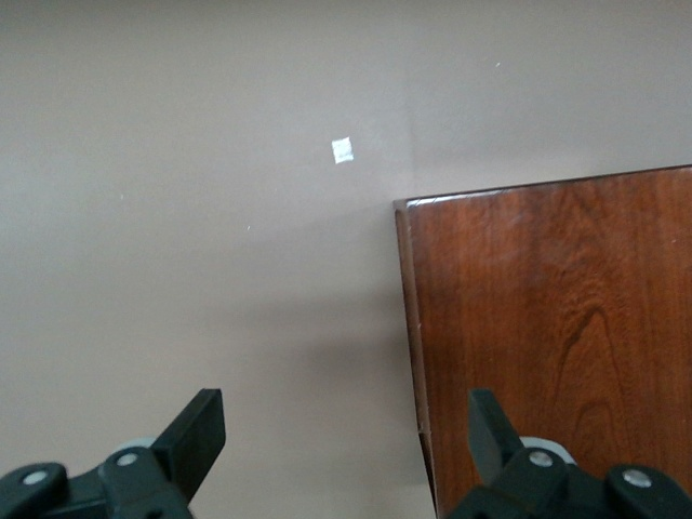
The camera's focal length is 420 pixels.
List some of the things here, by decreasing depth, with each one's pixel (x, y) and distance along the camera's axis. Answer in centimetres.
1. white paper piece: [342, 148]; 56.1 cm
2. brown wooden cabinet: [569, 301]; 36.9 cm

